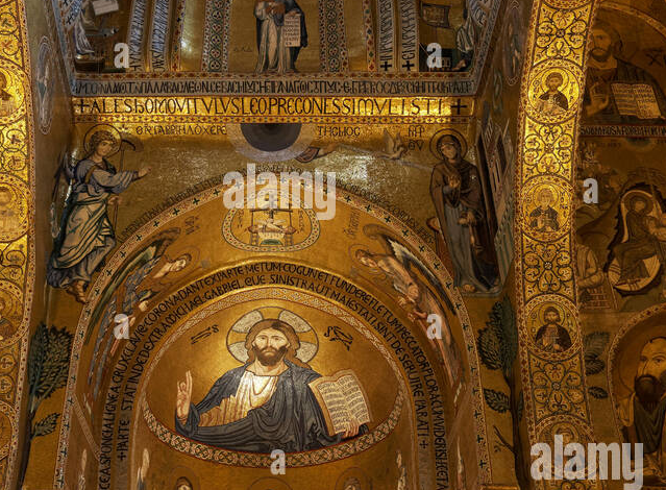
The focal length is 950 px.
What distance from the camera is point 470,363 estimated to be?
11413 mm

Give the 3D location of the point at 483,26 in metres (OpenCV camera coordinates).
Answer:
(1.93, -2.82, 12.43)

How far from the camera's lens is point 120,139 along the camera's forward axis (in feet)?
42.4

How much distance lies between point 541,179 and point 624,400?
3493 millimetres

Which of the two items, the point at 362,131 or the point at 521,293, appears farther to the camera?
the point at 362,131

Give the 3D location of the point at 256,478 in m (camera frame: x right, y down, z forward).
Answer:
(-1.09, 3.32, 13.59)

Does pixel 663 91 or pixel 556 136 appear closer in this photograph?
pixel 556 136

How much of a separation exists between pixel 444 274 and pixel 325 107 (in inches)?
113

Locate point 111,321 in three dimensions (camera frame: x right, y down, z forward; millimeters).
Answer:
(-2916, 1006, 12382)

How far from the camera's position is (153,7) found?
13.8 m

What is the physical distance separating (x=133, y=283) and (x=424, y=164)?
4.18 metres

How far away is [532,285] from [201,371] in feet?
17.4

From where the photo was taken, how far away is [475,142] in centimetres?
1294

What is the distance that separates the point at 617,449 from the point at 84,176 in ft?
24.1

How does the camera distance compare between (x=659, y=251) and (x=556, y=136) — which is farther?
(x=659, y=251)

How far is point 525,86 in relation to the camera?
1078 centimetres

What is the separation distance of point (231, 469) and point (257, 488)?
0.45m

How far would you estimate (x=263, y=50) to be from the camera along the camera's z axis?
13.8 metres

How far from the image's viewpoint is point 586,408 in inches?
422

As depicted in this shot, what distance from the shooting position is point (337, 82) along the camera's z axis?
13.0 meters

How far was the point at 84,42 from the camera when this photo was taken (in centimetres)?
1322
